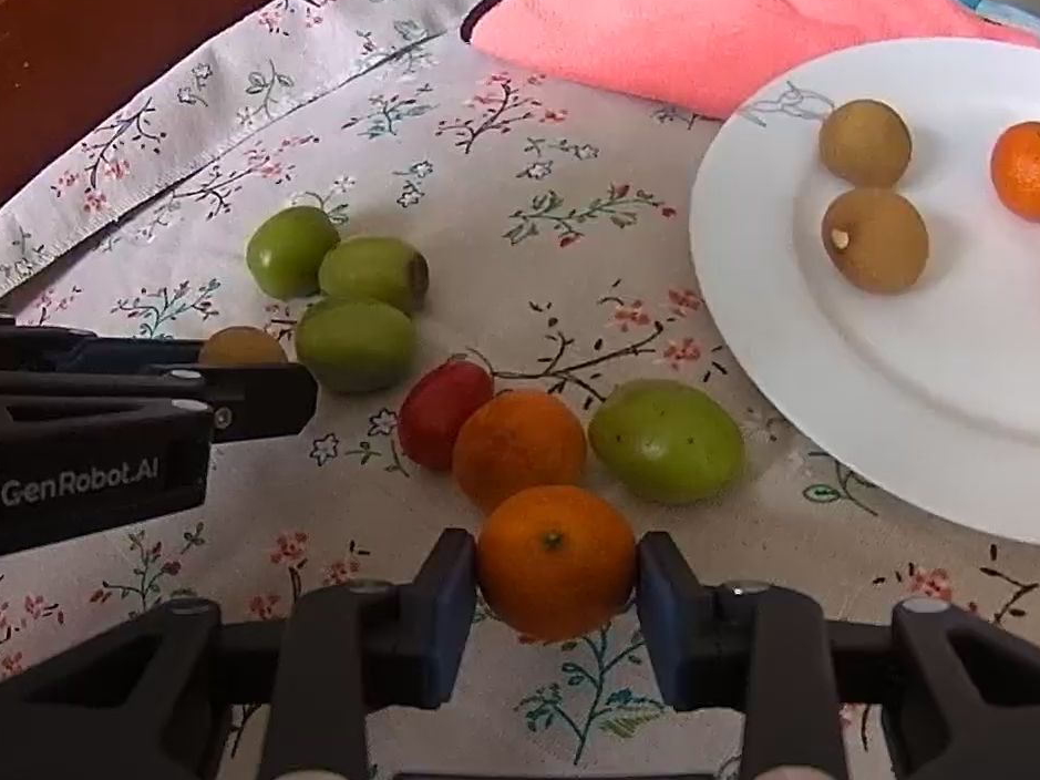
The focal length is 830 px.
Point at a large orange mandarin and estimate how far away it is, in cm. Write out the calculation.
Position in the image: (553, 553)
Opposite edges: (556, 486), (556, 640)
Span in the image = 640 - 486 = 154 px
True span: about 2.7 cm
Depth = focal length * true span / span in the image = 830 * 2.7 / 154 = 14.6 cm
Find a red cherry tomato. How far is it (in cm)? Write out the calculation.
Position in the image: (430, 418)
Opposite edges: (411, 460), (470, 362)
Span in the image = sqrt((470 - 411)^2 + (460 - 362)^2) = 114 px
True span: about 3.0 cm
Depth = focal length * true span / span in the image = 830 * 3.0 / 114 = 21.8 cm
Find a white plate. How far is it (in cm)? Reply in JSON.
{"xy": [953, 393], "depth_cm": 19.4}
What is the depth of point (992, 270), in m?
0.217
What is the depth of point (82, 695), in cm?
6.9
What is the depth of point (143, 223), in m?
0.338
